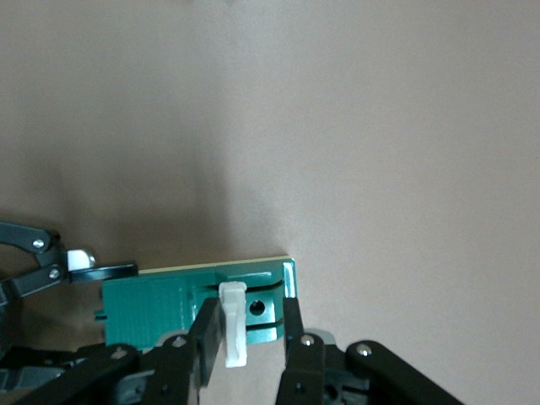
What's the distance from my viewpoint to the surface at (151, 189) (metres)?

0.225 m.

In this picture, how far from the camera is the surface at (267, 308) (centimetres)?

18.9 cm.

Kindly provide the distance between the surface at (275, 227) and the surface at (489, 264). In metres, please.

0.179 m.

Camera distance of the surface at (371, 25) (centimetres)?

25.4 cm.

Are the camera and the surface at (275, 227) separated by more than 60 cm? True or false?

False.

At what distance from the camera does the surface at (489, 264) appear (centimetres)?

26.2 cm.

